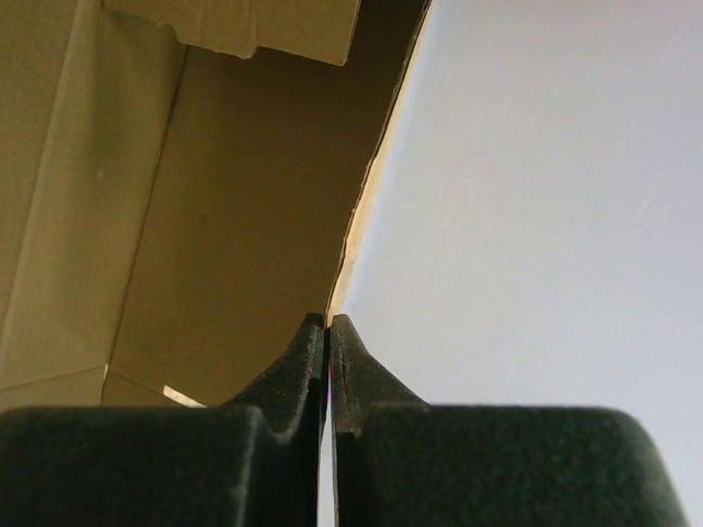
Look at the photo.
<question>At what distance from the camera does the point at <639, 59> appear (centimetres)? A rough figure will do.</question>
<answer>I'd estimate 49 cm.</answer>
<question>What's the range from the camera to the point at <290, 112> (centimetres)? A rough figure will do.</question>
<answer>It's roughly 19 cm from the lens.</answer>
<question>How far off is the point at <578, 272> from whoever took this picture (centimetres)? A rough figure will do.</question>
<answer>57 cm.</answer>
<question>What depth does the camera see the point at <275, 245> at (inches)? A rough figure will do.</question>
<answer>8 in, roughly.</answer>
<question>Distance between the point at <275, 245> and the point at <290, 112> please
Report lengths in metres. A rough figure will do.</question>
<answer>They're about 0.05 m apart.</answer>
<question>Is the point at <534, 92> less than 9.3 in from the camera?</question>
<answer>nope</answer>
